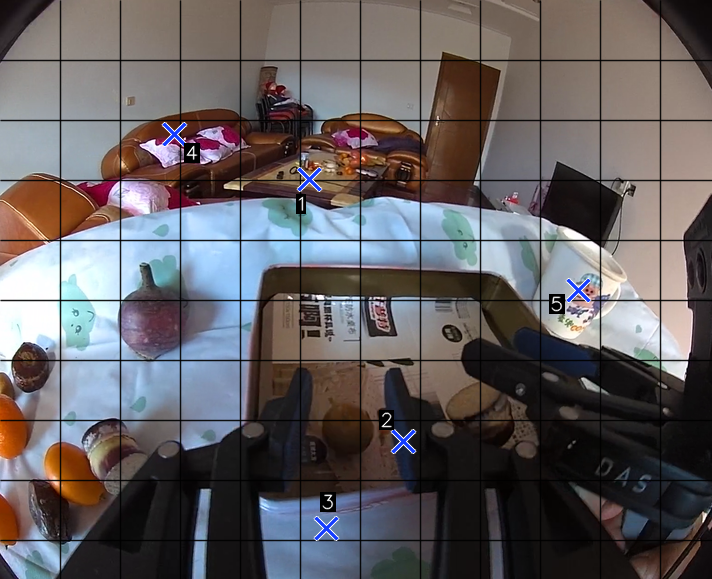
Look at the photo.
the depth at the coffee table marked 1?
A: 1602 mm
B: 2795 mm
A
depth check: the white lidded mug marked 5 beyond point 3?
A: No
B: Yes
B
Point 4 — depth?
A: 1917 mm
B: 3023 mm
A
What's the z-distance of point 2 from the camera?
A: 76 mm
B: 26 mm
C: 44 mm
A
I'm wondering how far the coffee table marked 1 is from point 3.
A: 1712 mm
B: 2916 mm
A
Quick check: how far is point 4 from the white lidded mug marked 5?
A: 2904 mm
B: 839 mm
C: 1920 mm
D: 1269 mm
A
